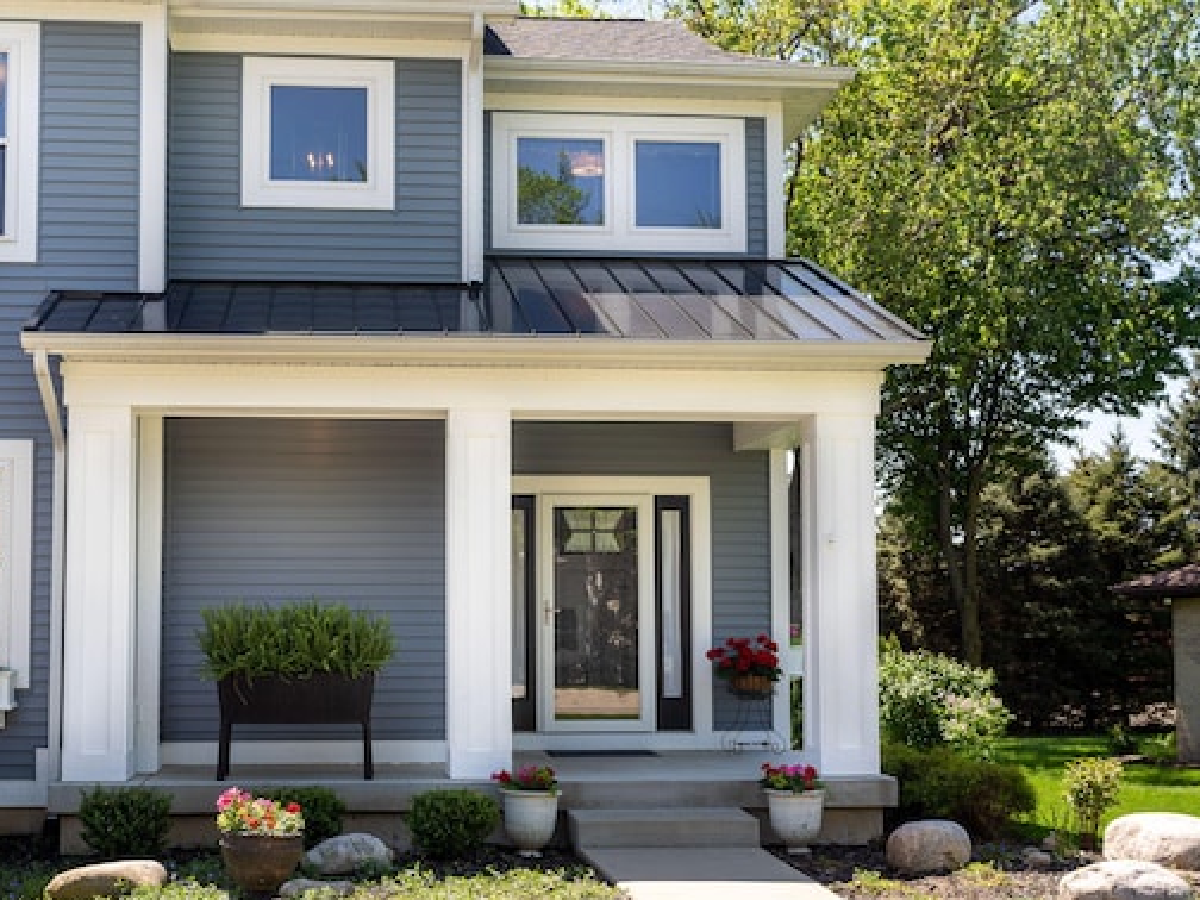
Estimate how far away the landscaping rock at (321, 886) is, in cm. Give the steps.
Endpoints: (279, 890), (356, 887)
Real size ≈ 39.0 cm
Apparent size = √((356 - 279)² + (890 - 887)²) = 77 px
Focal length ≈ 1440 px
Depth = focal length × real size / apparent size = 1440 × 39.0 / 77 = 729.4 cm
